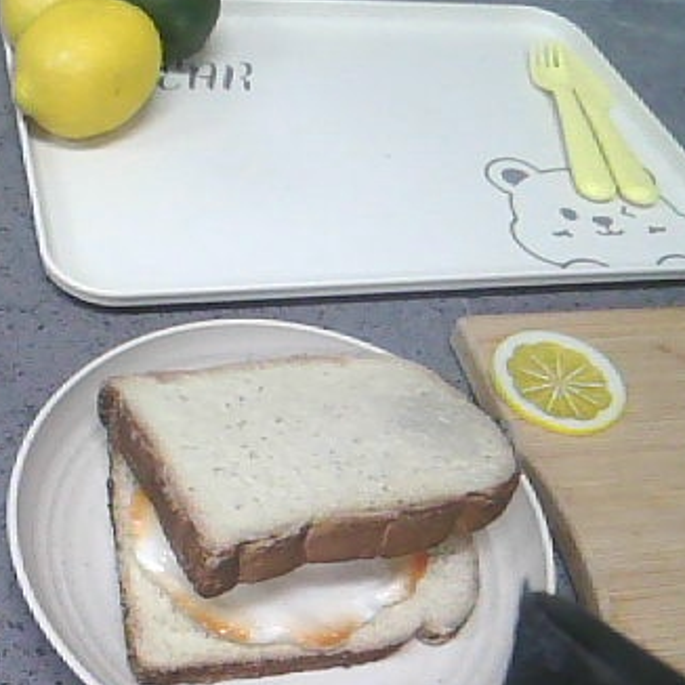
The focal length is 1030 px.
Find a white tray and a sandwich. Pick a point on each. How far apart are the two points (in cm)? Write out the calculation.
White tray: pixel (347, 146), depth ≈ 57.9 cm
Sandwich: pixel (301, 501), depth ≈ 33.8 cm
Gap in the image plane ≈ 18.7 cm
Depth gap = 57.9 − 33.8 = 24.1 cm
Total distance = √(gap in the image plane² + depth gap²) = √(18.7² + 24.1²) = 30.5 cm
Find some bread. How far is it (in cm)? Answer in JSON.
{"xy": [274, 465], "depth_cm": 35.3}
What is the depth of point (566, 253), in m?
0.541
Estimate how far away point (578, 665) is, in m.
0.092
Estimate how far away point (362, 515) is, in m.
0.334
